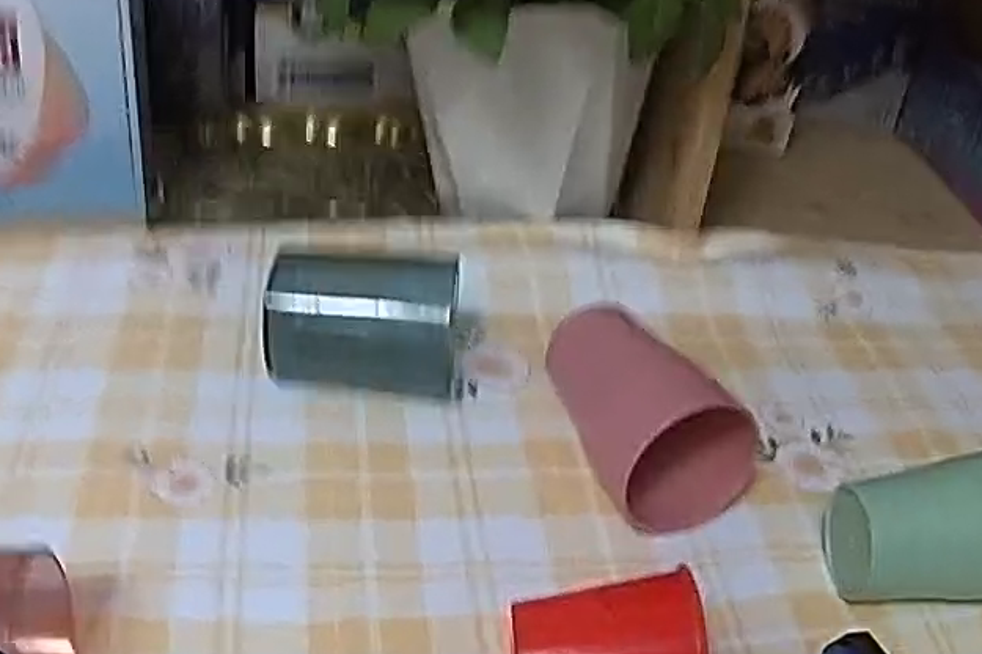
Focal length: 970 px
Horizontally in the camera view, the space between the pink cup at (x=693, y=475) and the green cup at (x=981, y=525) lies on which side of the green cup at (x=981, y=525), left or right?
Left
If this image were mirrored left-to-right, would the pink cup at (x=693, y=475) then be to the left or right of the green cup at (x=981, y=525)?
Right
